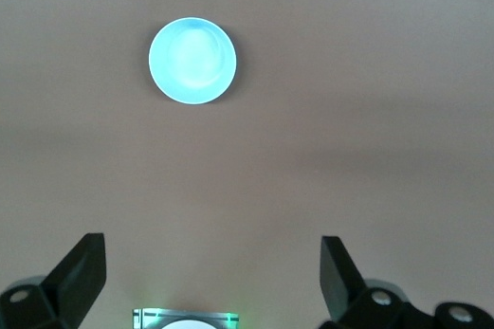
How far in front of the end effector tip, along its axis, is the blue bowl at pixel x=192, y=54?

39.1 centimeters

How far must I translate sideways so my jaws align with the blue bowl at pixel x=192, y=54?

Left 5.5 centimeters

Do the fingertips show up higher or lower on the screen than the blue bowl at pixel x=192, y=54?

Lower

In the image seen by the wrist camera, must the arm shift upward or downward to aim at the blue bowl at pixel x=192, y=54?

Up

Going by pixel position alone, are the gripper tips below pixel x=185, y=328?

No

